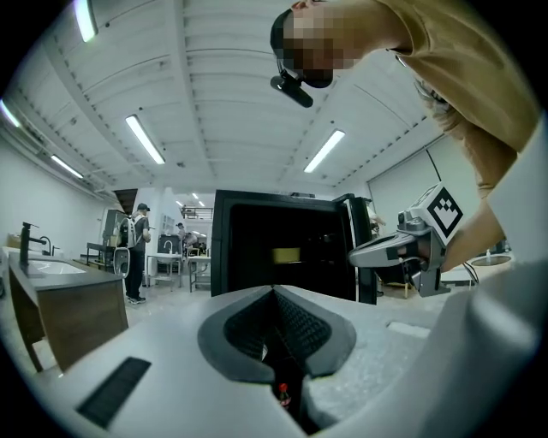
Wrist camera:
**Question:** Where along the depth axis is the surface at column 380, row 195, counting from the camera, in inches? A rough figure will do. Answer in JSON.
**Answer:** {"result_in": 115}

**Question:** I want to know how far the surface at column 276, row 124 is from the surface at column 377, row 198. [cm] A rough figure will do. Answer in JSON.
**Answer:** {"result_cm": 320}

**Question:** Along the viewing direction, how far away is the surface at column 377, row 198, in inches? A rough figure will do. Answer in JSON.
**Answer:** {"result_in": 119}

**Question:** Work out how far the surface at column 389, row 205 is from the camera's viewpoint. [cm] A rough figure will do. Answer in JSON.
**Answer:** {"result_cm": 269}

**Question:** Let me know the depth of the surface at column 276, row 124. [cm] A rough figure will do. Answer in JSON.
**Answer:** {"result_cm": 200}

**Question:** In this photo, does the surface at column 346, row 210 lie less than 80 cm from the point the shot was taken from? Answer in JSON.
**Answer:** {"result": true}

